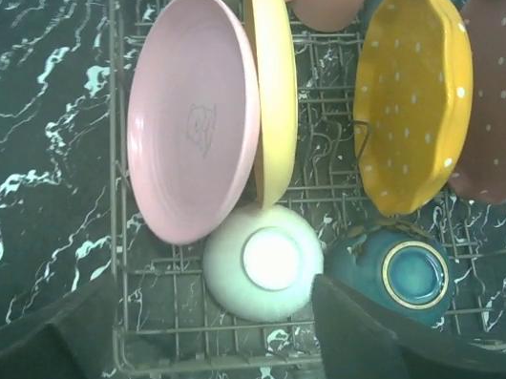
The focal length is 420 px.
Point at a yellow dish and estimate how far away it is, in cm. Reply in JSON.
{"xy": [274, 92], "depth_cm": 27.1}
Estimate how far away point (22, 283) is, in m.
0.417
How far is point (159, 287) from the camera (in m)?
0.424
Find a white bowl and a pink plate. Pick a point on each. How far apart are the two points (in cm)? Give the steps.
White bowl: at (263, 261), depth ≈ 35.6 cm
Pink plate: at (194, 115), depth ≈ 35.3 cm
Difference in the image plane ≈ 13.7 cm
Depth difference = 35.6 - 35.3 = 0.3 cm
Straight-line distance = sqrt(difference in the image plane^2 + depth difference^2) = sqrt(13.7^2 + 0.3^2) = 13.7 cm
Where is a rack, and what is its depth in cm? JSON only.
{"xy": [196, 361], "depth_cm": 40.6}
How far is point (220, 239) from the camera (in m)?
0.369
